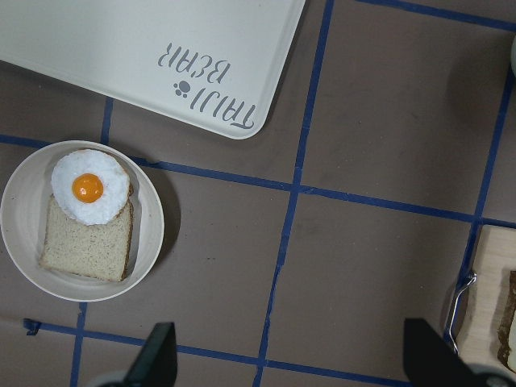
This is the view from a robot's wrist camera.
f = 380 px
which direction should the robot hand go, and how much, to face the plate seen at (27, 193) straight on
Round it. left by 30 cm / up by 2 cm
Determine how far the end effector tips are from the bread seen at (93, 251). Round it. 37 cm
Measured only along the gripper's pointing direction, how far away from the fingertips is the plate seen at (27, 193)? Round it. 31 cm
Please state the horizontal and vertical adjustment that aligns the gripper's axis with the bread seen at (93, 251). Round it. left by 22 cm / down by 5 cm
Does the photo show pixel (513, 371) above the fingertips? no
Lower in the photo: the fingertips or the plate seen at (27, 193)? the fingertips
